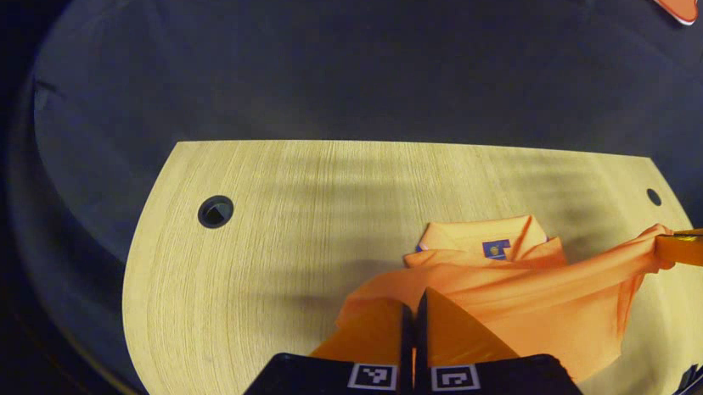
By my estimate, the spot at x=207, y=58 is 252 millimetres from the camera.
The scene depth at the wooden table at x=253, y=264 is 337 millimetres.
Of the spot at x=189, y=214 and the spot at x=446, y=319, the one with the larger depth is the spot at x=189, y=214.
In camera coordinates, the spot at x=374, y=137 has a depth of 409 millimetres.
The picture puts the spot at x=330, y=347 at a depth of 92 millimetres.
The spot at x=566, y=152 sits 395 millimetres from the camera.
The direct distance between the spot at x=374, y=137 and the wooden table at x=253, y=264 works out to 275 millimetres.
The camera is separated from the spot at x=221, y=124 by 364 millimetres.
